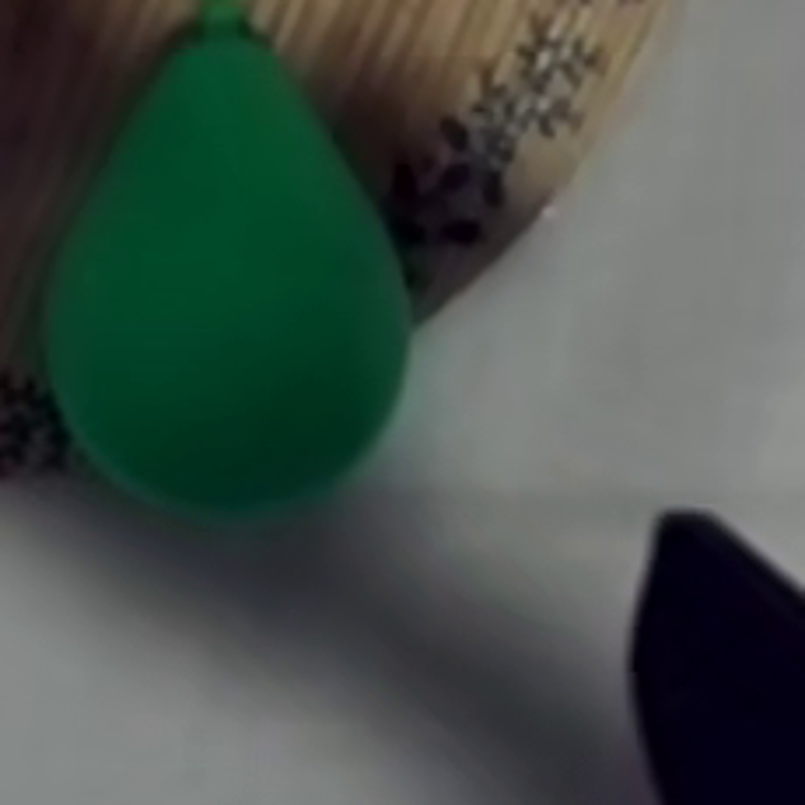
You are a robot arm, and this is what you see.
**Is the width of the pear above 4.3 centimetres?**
yes

